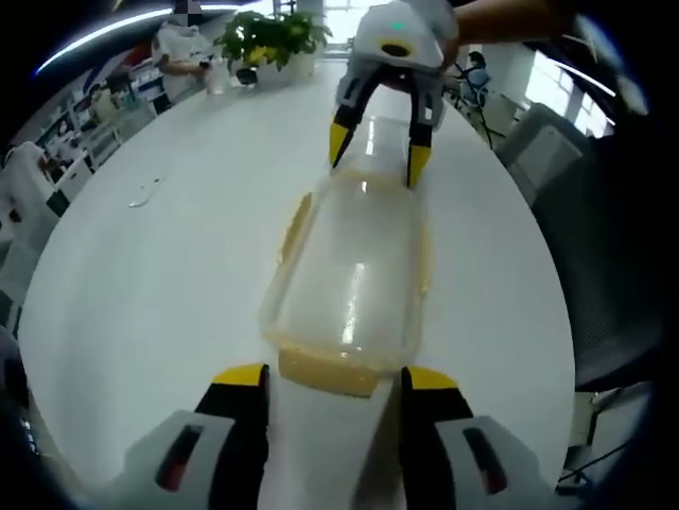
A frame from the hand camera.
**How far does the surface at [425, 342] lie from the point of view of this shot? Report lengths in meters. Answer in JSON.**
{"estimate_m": 0.143}

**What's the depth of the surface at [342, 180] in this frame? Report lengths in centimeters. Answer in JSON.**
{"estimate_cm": 23.5}

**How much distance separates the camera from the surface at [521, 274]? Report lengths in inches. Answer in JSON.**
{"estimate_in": 6.8}

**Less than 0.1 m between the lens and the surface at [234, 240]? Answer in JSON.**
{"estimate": false}

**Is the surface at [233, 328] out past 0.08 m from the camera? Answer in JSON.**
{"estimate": true}

